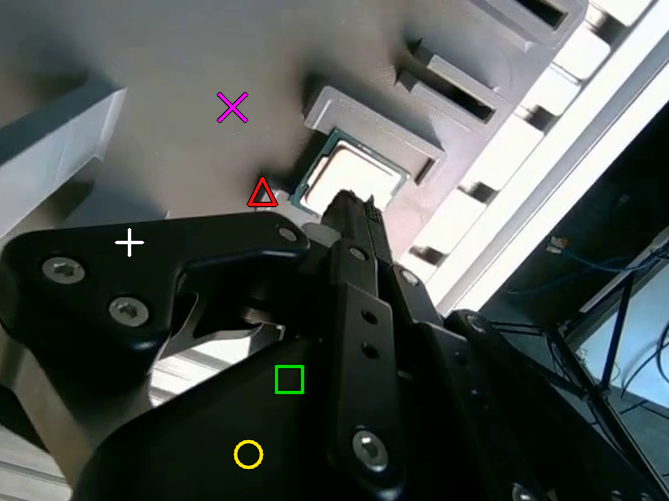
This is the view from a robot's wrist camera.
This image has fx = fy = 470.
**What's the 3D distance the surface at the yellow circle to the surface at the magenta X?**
~15.4 cm.

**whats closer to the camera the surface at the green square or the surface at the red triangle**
The surface at the green square.

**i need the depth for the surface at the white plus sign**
~8.7 cm.

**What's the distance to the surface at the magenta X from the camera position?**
~18.8 cm.

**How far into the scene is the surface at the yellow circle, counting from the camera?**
~6.3 cm.

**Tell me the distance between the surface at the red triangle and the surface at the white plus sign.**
~11.7 cm.

